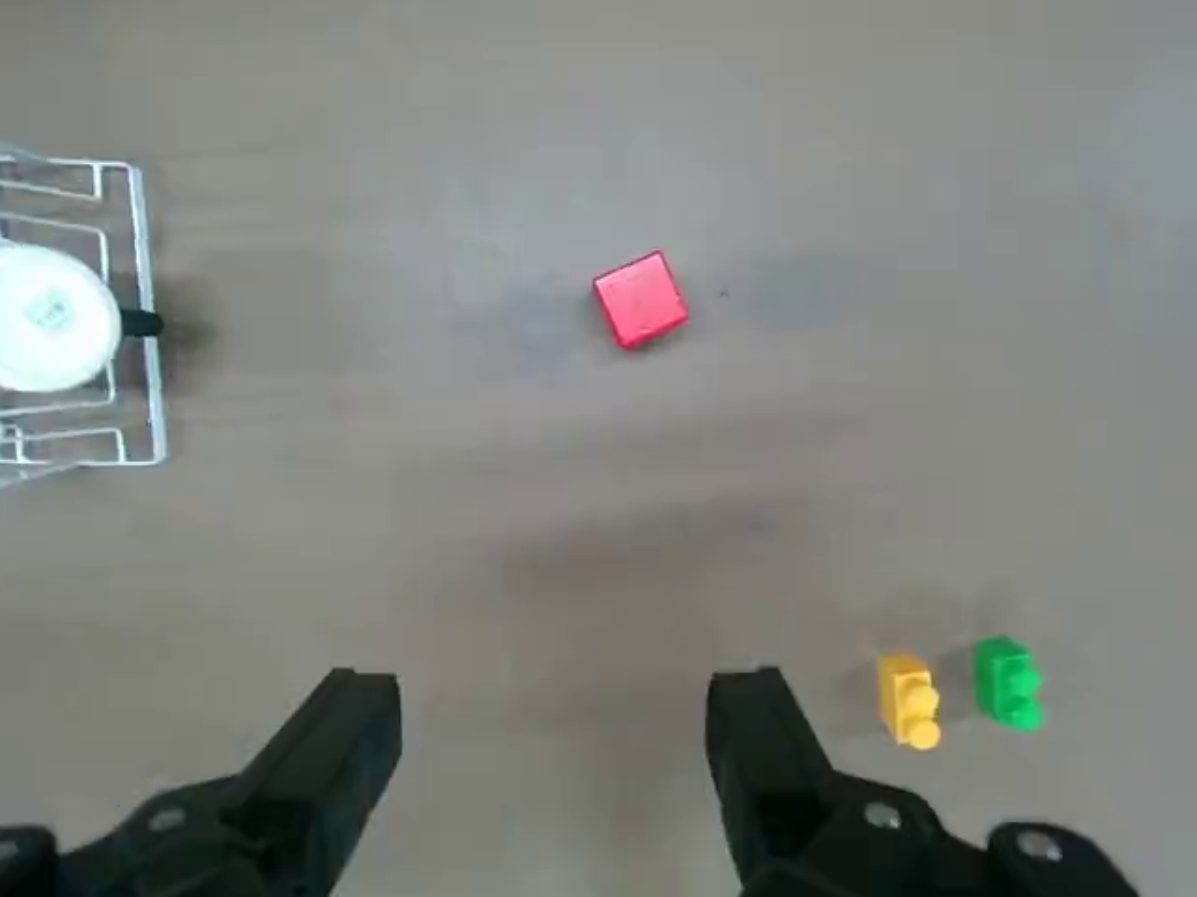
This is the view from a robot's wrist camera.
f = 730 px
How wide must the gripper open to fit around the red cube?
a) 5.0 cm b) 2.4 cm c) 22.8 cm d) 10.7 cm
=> a
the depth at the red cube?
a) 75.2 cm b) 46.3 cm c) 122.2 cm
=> b
